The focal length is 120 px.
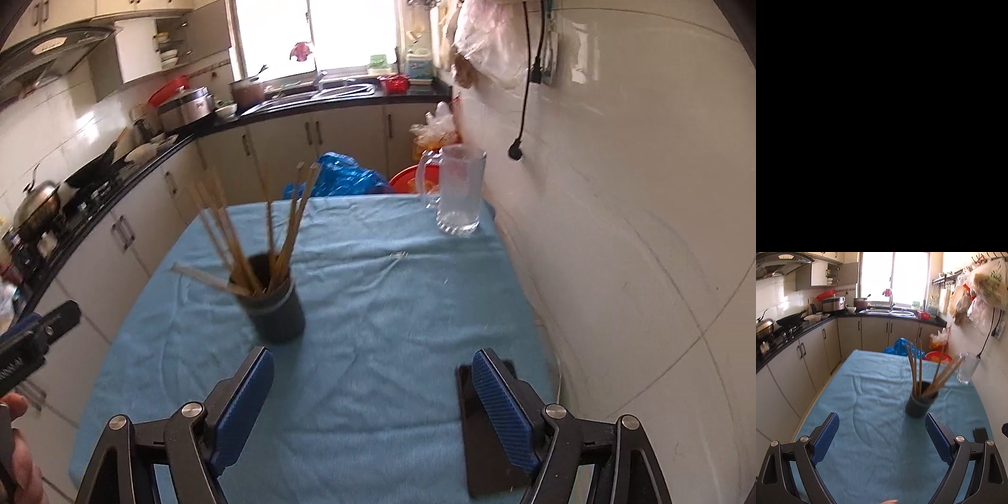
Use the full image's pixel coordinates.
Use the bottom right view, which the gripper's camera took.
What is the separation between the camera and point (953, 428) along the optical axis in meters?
0.328

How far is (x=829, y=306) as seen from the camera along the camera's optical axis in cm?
126.3

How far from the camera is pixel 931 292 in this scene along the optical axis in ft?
4.479

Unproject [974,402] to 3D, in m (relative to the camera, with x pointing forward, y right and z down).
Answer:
(0.421, 0.426, 0.107)

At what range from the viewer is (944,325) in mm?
1243

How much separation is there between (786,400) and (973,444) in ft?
3.745

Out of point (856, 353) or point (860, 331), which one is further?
point (860, 331)

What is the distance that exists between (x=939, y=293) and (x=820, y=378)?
6.686ft

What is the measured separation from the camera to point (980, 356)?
600mm

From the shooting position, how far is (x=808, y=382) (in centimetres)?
108.9

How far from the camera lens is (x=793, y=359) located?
0.809 m

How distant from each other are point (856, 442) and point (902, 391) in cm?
25.7

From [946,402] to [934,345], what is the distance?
95.0 cm

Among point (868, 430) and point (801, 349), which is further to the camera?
point (801, 349)

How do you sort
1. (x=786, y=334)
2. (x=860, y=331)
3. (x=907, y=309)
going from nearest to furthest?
(x=786, y=334), (x=860, y=331), (x=907, y=309)

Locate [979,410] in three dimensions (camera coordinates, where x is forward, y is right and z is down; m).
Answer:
(0.384, 0.429, 0.139)

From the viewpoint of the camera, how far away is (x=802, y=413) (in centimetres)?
99.1
